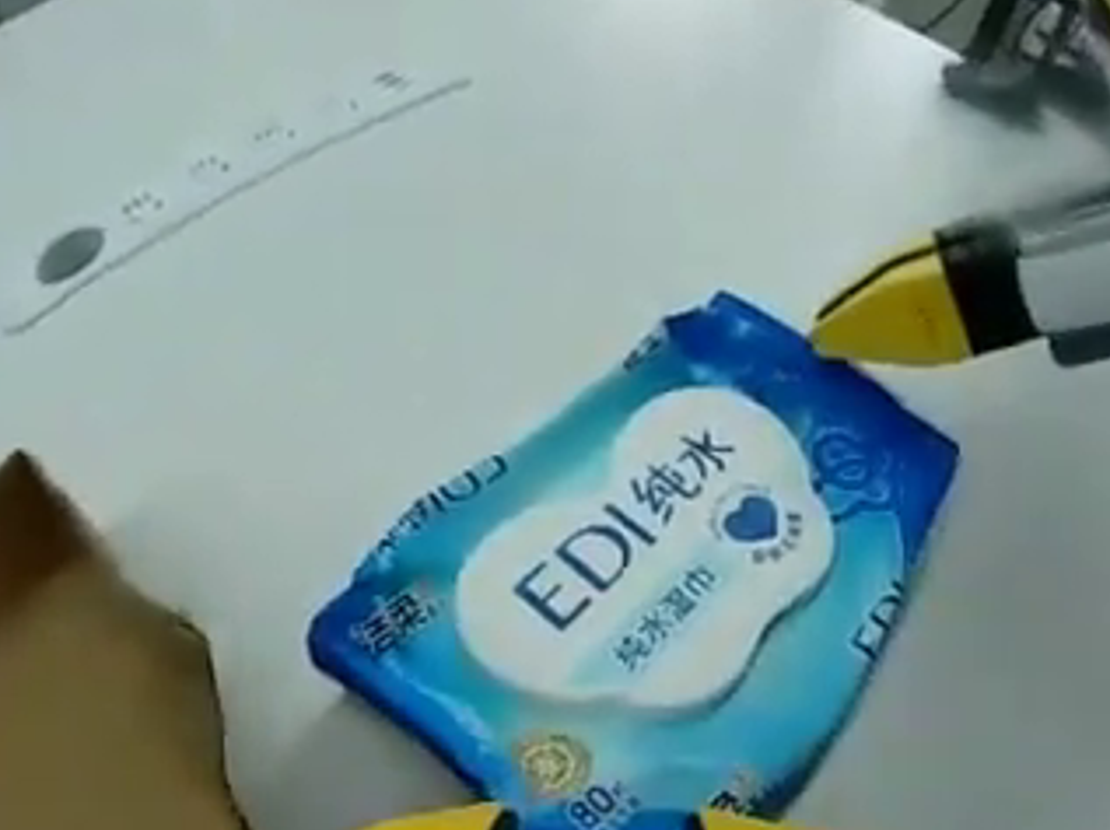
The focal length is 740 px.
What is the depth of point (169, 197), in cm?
31.3
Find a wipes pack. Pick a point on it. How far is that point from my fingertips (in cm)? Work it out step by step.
Where the fingertips would meet: at (587, 758), depth: about 12.4 cm
Wipes pack: at (625, 618), depth: about 17.8 cm
Forward = object depth - fingertip depth = 17.8 - 12.4 = 5.4 cm
Right of the fingertips: about 0.8 cm
Down from the fingertips: about -1.5 cm
Straight-line distance = sqrt(forward^2 + right^2 + down^2) = sqrt(5.4^2 + 0.8^2 + (-1.5)^2) = 5.7 cm
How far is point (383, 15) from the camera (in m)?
0.452
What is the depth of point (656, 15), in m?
0.487
